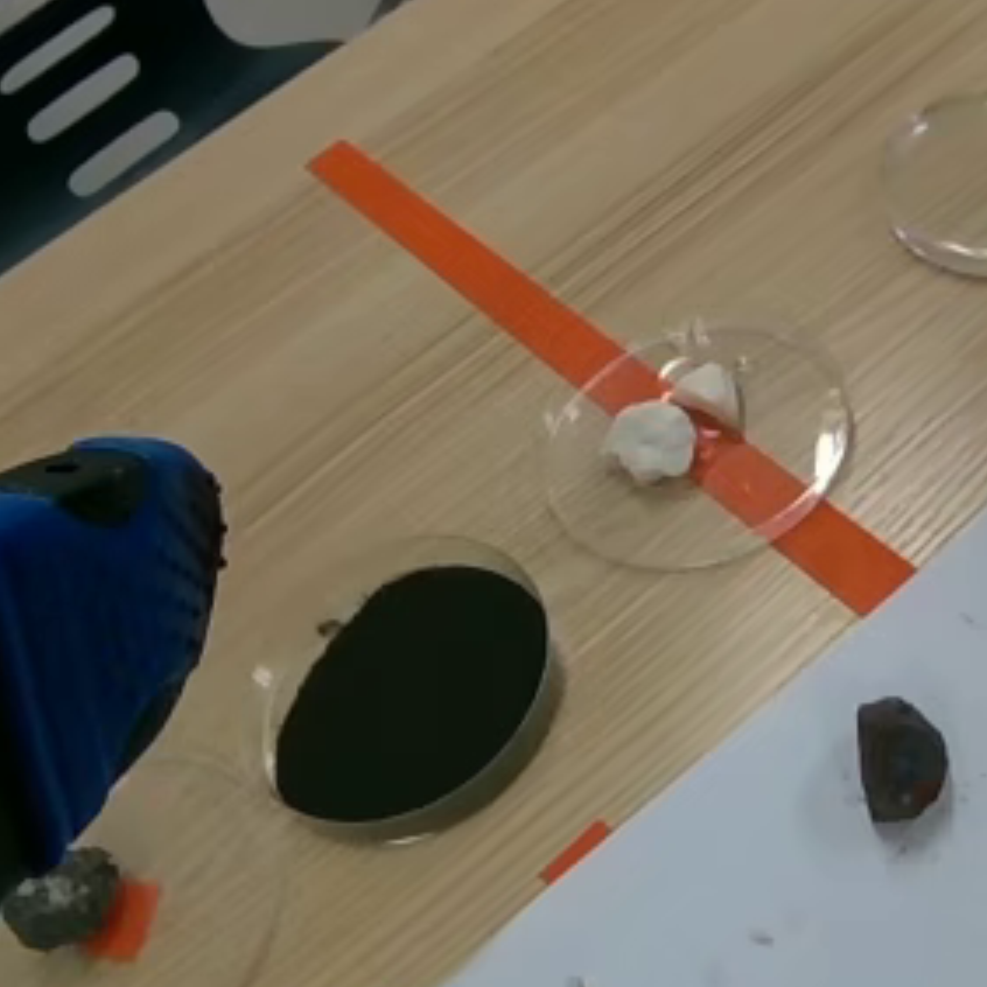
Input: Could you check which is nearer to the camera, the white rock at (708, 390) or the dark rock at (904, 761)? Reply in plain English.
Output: The dark rock is closest.
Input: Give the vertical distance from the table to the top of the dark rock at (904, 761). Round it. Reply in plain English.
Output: It reaches 2 cm.
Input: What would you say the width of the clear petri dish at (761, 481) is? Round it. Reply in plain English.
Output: My estimate is 9 cm.
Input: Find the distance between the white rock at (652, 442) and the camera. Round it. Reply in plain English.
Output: Roughly 39 cm from the viewpoint.
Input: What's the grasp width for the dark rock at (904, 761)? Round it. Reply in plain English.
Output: About 2 cm, judging by the image.
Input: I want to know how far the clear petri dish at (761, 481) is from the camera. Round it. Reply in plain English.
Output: Looks like 38 cm.
